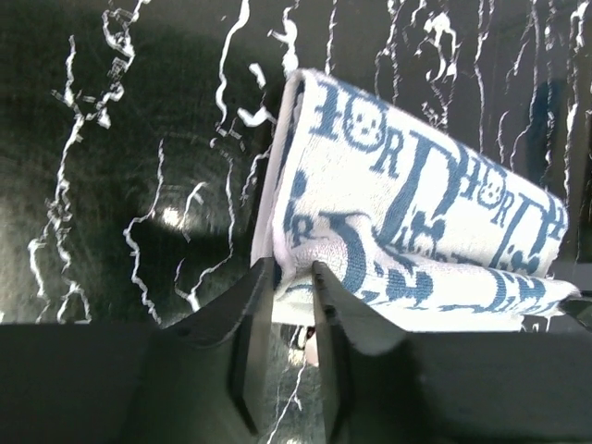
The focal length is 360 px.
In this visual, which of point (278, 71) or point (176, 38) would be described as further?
point (278, 71)

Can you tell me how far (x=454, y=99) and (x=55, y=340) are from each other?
0.272 meters

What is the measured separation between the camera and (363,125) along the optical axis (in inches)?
6.84

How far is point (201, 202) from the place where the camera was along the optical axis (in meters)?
0.167

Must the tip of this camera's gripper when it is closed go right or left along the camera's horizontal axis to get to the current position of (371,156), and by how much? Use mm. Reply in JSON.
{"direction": "right", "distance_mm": 39}

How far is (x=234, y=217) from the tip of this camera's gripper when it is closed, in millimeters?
46

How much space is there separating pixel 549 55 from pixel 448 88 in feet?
0.456

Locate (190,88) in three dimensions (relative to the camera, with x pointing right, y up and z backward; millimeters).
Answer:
(-48, 61, -160)

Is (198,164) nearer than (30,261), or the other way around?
(30,261)

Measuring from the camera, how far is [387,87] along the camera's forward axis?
21.7cm

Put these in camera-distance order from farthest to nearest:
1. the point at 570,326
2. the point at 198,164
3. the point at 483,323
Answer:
the point at 570,326
the point at 483,323
the point at 198,164

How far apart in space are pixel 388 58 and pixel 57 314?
215 millimetres

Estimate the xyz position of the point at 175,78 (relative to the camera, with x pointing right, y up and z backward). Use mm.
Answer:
(-53, 64, -156)

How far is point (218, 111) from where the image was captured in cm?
16.7

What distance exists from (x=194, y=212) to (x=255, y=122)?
5.3cm

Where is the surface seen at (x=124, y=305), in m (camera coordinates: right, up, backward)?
(-0.075, -0.035, -0.154)

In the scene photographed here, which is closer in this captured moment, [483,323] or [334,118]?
[334,118]

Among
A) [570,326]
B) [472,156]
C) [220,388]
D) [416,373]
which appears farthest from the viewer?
[570,326]

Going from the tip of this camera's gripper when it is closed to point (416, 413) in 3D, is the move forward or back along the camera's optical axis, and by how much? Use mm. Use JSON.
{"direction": "back", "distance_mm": 104}

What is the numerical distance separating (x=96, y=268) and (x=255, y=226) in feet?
0.239

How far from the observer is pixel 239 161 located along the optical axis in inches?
6.88

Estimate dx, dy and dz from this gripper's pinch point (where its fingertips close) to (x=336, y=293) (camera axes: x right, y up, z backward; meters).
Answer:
(0.013, -0.001, 0.042)

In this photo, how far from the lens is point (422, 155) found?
0.195 meters

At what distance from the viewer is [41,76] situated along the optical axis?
0.436ft

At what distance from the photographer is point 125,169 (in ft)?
0.492

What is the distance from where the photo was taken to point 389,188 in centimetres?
19.2

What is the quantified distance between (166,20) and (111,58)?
0.096 ft
